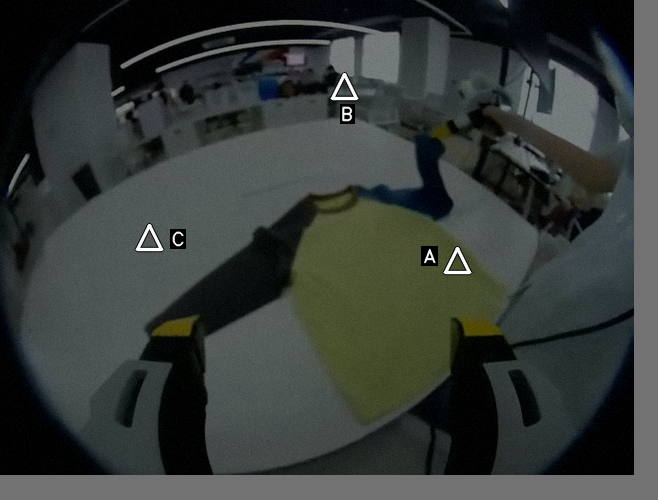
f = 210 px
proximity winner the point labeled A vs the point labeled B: The point labeled A
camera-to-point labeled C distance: 41 cm
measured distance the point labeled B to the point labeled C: 423 cm
